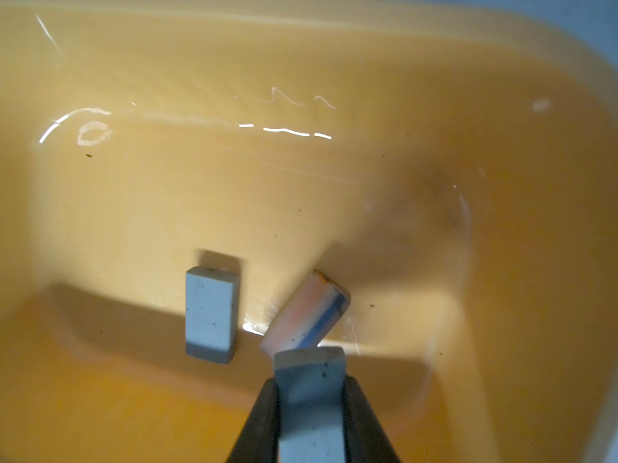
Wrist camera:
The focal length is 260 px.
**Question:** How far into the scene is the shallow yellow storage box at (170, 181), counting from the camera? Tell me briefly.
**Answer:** I'd estimate 129 millimeters.

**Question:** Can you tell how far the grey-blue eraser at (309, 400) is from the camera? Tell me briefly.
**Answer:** Maybe 82 millimeters.

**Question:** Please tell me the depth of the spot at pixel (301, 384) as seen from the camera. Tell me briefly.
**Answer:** Around 82 millimeters.

